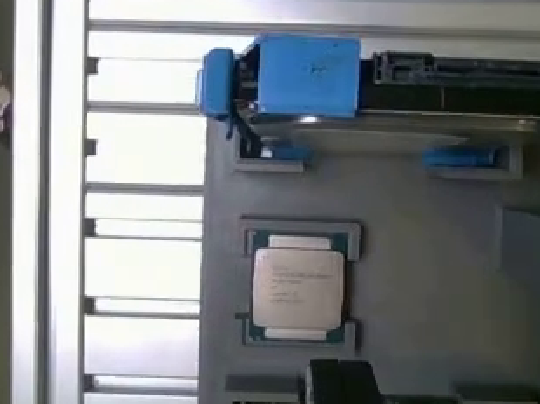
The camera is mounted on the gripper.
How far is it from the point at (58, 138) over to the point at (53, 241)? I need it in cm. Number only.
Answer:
5.1
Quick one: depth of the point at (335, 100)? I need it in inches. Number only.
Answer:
6.9
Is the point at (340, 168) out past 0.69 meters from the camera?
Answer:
No.
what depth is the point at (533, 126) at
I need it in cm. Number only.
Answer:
18.6
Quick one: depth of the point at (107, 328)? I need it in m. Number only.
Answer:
0.347
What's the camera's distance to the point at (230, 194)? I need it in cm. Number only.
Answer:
33.2
